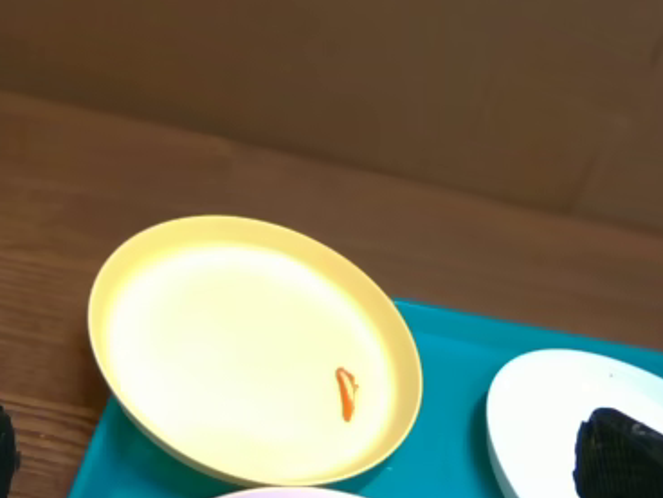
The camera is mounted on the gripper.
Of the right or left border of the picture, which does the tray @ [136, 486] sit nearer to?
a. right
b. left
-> b
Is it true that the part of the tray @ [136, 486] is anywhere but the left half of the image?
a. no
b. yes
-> a
